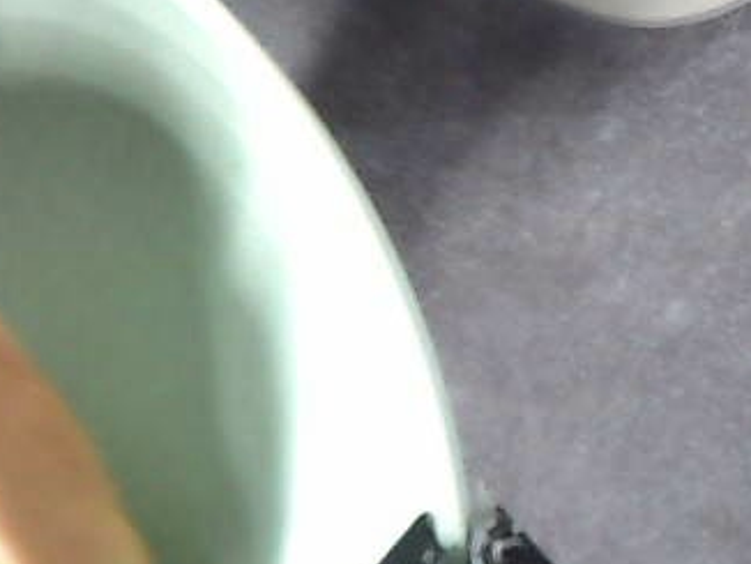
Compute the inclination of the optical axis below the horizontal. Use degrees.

64°

